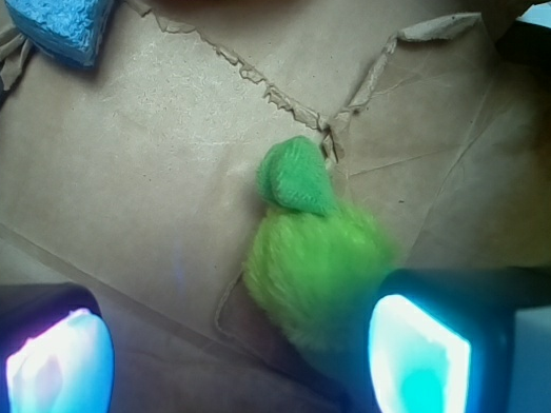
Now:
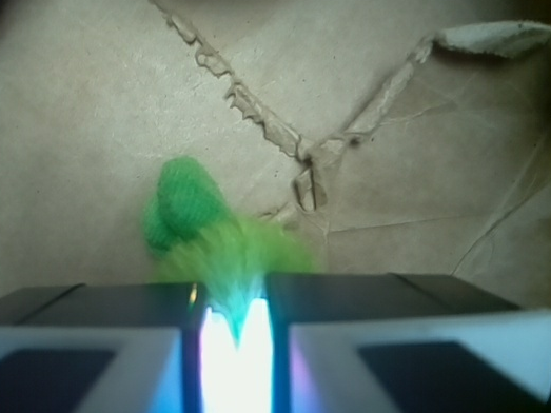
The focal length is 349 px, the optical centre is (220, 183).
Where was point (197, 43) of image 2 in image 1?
[239, 63]
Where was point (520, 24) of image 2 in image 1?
[453, 16]
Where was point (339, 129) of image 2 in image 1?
[343, 105]
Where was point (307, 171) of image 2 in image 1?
[328, 136]
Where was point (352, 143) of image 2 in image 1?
[354, 113]
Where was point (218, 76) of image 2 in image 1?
[257, 83]
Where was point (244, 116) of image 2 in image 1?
[279, 107]
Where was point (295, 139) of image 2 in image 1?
[315, 117]
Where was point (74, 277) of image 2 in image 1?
[183, 234]
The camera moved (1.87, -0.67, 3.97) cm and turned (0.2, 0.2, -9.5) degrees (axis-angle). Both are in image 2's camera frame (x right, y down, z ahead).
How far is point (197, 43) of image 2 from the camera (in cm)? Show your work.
Same point in image 1: (239, 63)
Lens distortion: small
Corrected for the turn = (239, 63) rotated by (-0.2, -0.2, 9.5) degrees = (257, 69)
Parallax in x = 257 - 197 = 60 px
Pixels from centre = 257 - 220 = 37 px
Depth = (focal length * move right - pixels from centre * move ahead) / parallax = (349 * 1.87 - 37 * 3.97) / 60 = (652.63 - 146.89) / 60 = 505.74 / 60 = 8.4 cm
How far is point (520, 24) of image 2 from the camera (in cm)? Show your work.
Same point in image 1: (453, 16)
Lens distortion: too large to triangulate
Depth ~ 6.7 cm
